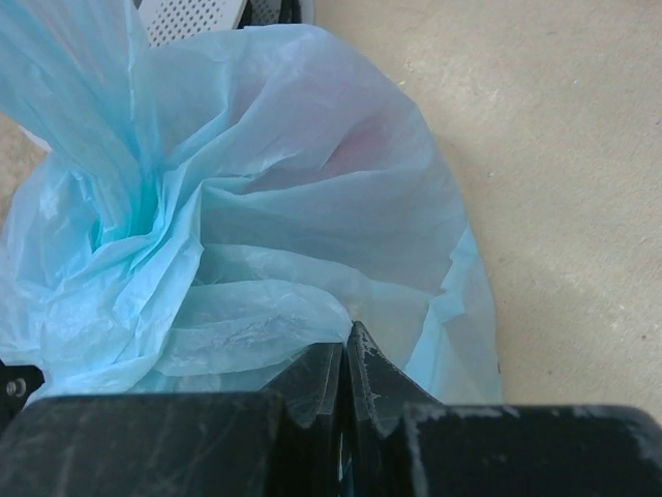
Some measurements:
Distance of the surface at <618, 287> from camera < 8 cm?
Nope
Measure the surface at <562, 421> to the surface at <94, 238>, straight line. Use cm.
About 13.8 cm
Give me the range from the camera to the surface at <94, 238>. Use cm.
About 13.7 cm
